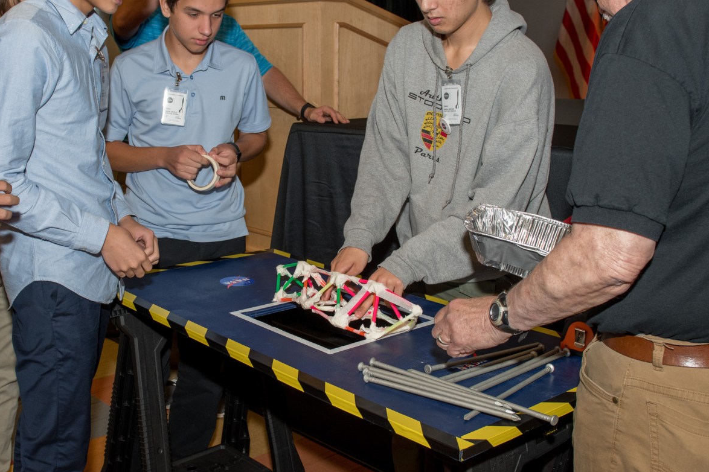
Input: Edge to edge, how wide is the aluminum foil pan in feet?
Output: Approximately 0.4 feet
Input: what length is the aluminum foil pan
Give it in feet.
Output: Approximately 0.5 feet
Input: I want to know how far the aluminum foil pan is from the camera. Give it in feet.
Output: Approximately 5.4 feet
